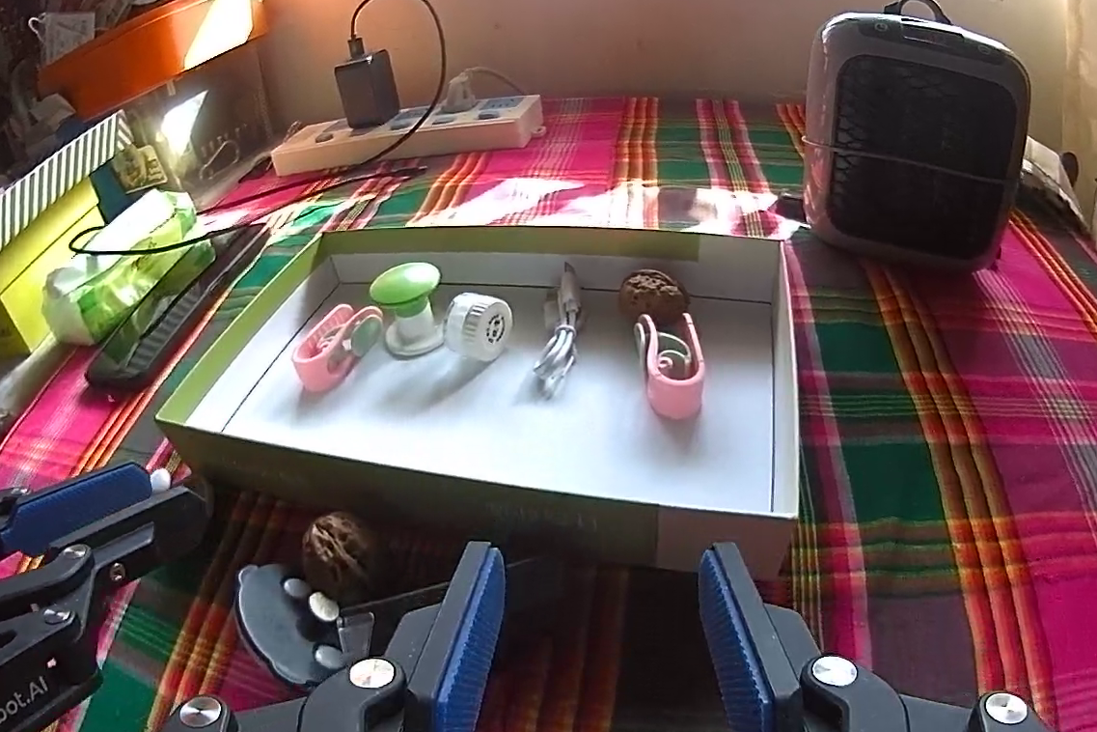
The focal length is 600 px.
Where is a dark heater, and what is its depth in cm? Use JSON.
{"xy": [918, 112], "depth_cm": 22.6}
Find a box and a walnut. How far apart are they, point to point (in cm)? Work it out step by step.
Box: pixel (442, 438), depth: about 22.6 cm
Walnut: pixel (645, 291), depth: about 24.3 cm
Gap across the image: about 10.1 cm
Depth gap = 24.3 - 22.6 = 1.7 cm
Straight-line distance = sqrt(gap across the image^2 + depth gap^2) = sqrt(10.1^2 + 1.7^2) = 10.2 cm
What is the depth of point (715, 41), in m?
0.48
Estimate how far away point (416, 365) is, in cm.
25.6
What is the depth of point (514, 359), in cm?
25.3
